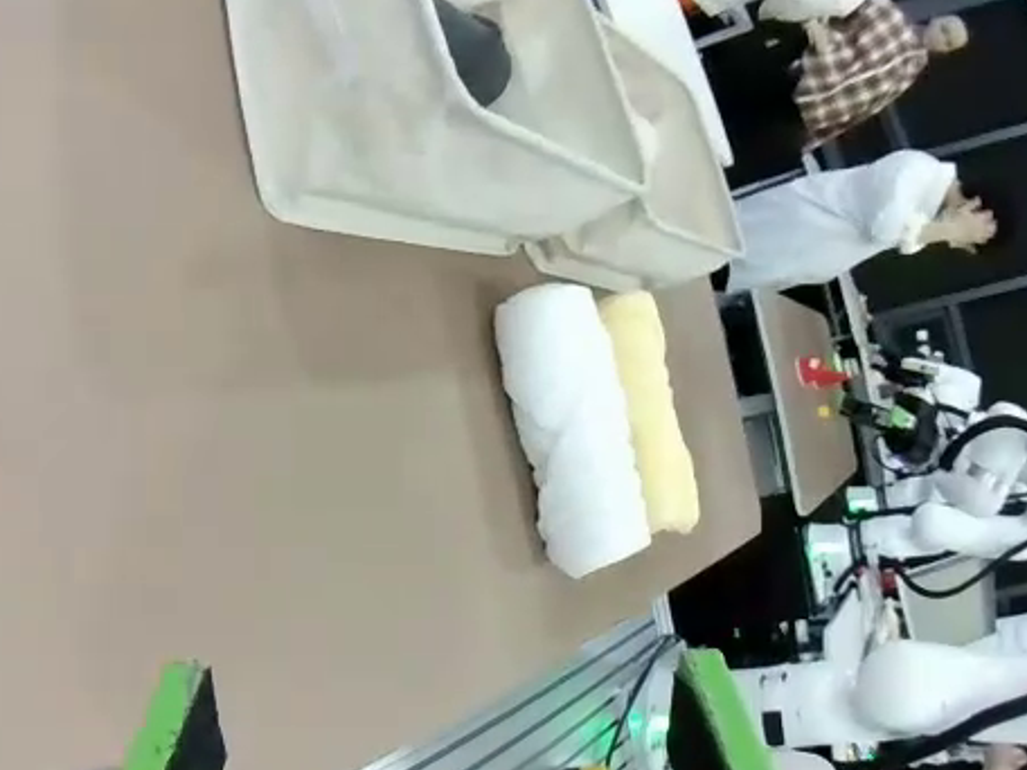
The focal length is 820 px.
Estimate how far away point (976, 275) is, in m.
3.41
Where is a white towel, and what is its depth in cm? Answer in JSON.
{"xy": [570, 428], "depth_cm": 57.2}
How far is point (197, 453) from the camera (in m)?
0.38
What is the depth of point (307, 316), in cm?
45.5
